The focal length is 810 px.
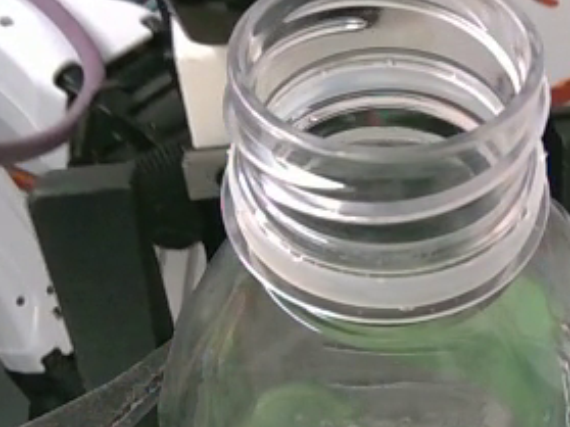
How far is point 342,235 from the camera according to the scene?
0.274ft

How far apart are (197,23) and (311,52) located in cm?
6.3

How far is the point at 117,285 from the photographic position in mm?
168

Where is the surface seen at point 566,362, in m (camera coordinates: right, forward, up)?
(0.034, 0.094, -0.018)

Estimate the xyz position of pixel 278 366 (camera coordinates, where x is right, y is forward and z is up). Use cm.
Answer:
(-0.1, 9.3, -1.8)

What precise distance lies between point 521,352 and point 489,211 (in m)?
0.019

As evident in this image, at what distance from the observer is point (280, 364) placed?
9.3 centimetres

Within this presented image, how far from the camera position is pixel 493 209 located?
0.273 ft

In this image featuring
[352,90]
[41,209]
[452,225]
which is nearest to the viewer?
[452,225]

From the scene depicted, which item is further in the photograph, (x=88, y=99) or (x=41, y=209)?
(x=88, y=99)

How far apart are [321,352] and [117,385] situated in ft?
0.113

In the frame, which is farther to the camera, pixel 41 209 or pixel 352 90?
pixel 41 209

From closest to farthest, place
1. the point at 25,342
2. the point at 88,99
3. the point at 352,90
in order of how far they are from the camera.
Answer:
the point at 352,90 → the point at 88,99 → the point at 25,342

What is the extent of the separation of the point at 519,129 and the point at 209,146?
0.114 meters

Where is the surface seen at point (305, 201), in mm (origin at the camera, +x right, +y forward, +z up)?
(2, 83, 1)

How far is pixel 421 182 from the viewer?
0.258 ft

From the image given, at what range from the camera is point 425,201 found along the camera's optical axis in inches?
3.15

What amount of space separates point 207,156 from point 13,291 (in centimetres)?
33.3

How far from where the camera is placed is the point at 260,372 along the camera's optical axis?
94mm

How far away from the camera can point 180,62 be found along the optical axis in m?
0.178

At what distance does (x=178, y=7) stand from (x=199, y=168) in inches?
1.58

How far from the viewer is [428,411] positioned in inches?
3.49
